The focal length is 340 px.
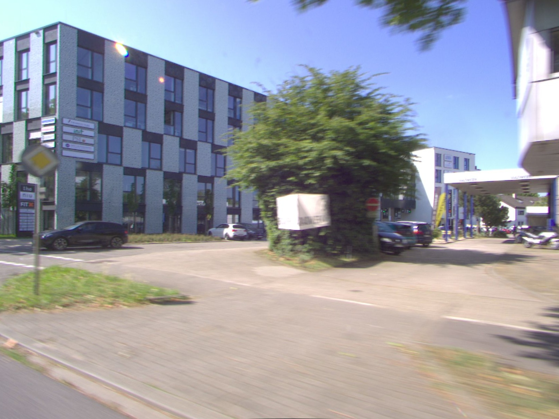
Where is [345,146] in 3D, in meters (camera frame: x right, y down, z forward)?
(2.57, -2.34, 13.30)

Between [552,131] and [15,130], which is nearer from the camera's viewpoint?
[552,131]

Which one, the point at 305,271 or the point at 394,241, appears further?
the point at 394,241

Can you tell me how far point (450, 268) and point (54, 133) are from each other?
108ft

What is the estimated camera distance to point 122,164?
112 feet

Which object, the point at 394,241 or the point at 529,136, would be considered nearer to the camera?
the point at 529,136

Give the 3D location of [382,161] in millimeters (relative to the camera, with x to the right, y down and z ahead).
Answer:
(4407, -1944, 14534)

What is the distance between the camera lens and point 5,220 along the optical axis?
33.3 m

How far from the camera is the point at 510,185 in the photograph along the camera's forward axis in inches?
1070

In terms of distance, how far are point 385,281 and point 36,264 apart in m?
11.3

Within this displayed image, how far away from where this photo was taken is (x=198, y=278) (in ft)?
29.5

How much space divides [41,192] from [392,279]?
32846 millimetres

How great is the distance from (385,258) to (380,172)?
3571 mm

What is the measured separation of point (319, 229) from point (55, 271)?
9.63m

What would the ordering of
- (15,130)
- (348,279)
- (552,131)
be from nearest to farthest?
(348,279)
(552,131)
(15,130)

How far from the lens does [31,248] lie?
57.4 feet

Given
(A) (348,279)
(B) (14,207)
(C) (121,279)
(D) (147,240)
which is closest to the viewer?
(C) (121,279)

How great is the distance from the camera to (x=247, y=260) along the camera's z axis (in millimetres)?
13103

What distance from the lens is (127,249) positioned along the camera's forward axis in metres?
18.6

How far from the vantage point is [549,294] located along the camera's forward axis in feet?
23.8

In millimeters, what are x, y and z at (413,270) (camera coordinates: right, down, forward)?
(4378, 1916, 11048)

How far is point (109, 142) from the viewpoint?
33.5 metres

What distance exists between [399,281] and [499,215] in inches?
1683
